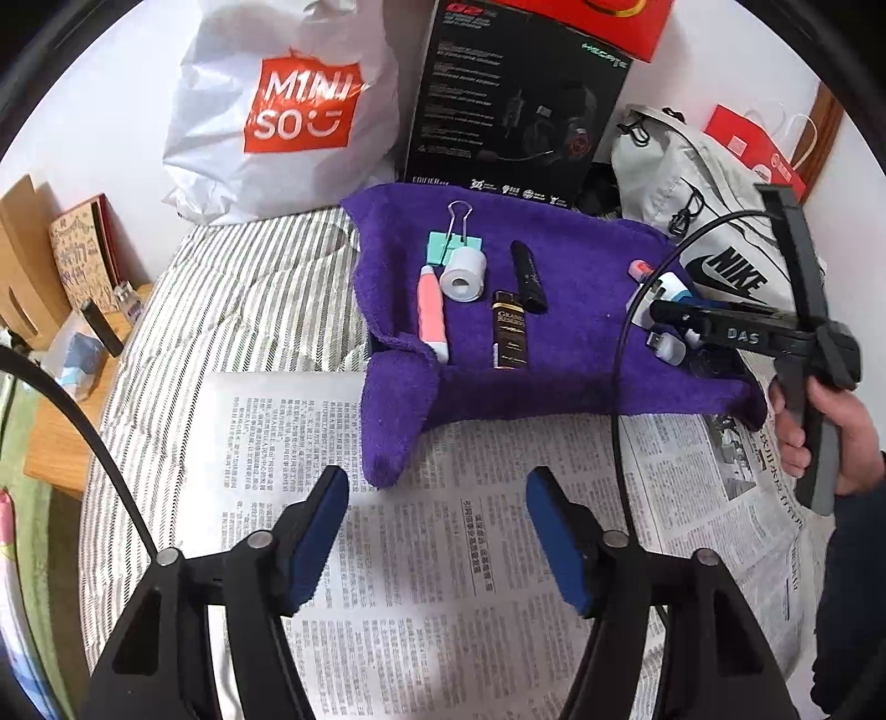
Which is farther away in this picture, the newspaper or the purple towel?
Answer: the purple towel
Is the small white roll more than 0.063 m in width? (Y/N)
Answer: N
